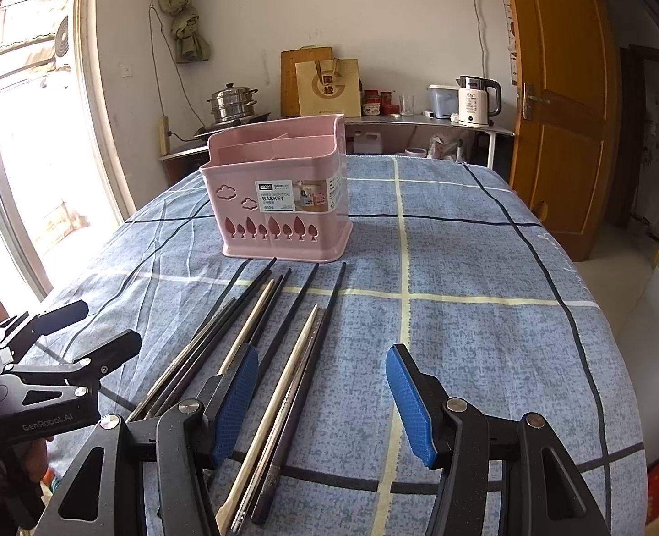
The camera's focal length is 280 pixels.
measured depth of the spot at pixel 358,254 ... 29.5 centimeters.
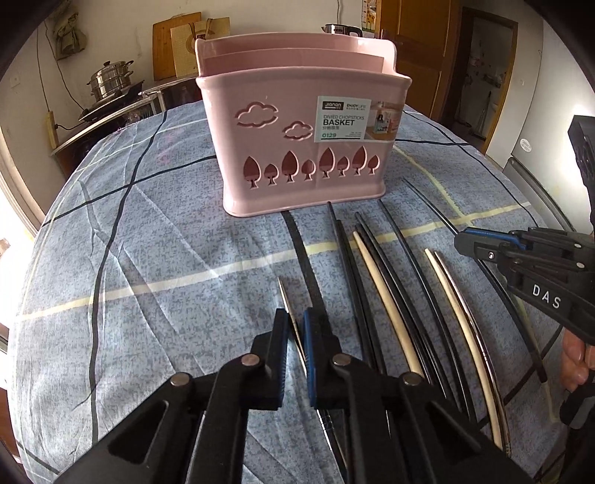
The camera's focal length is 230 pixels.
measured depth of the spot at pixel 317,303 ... 13.1 centimeters.
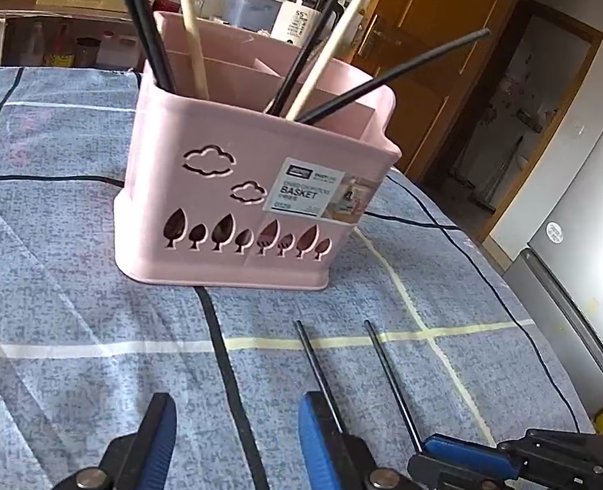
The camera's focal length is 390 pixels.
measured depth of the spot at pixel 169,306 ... 20.3 centimeters.
